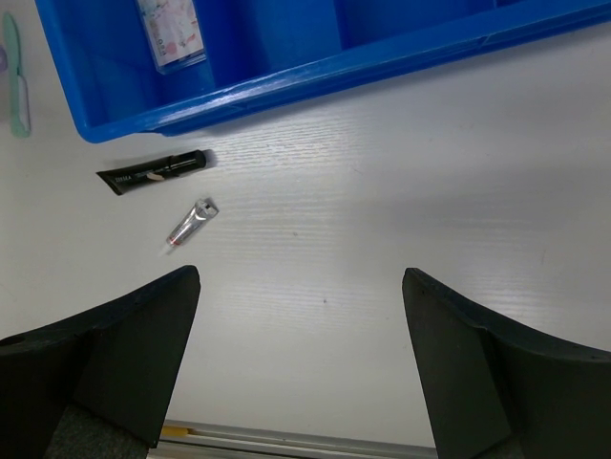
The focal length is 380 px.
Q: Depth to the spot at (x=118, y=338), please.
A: 0.090 meters
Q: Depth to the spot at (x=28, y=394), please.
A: 0.062 meters
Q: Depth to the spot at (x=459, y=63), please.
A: 0.255 meters
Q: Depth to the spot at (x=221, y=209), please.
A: 0.320 meters
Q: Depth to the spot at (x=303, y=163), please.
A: 0.295 meters
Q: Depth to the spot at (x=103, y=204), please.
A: 0.346 meters
